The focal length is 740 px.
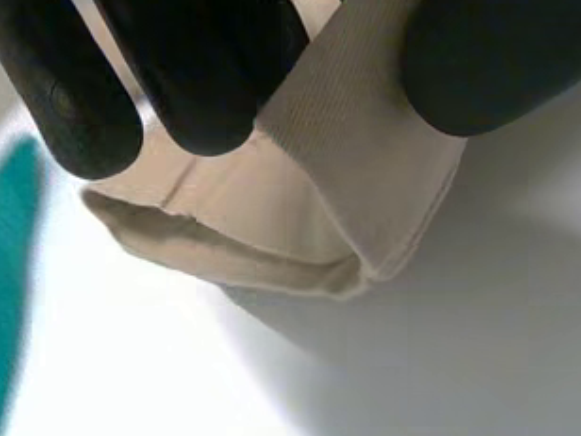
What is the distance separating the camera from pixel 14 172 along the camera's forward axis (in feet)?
1.376

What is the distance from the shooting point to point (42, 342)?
32.5 cm

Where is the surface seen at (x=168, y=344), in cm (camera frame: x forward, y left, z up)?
(26.4, 4.3, -4.4)

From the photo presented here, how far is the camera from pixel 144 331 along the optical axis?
280 mm

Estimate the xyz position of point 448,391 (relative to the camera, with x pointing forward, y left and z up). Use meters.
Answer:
(0.184, -0.038, -0.042)

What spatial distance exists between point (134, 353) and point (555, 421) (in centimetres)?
16.0

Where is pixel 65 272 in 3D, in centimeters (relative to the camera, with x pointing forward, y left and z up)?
(35.1, 10.6, -2.5)

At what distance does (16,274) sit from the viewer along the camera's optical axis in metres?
0.365

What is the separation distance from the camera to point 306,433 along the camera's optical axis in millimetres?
201

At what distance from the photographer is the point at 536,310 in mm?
183

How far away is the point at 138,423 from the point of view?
0.819ft

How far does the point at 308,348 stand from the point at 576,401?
0.079 m

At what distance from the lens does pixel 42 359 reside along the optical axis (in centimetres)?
31.6

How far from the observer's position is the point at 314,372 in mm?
212
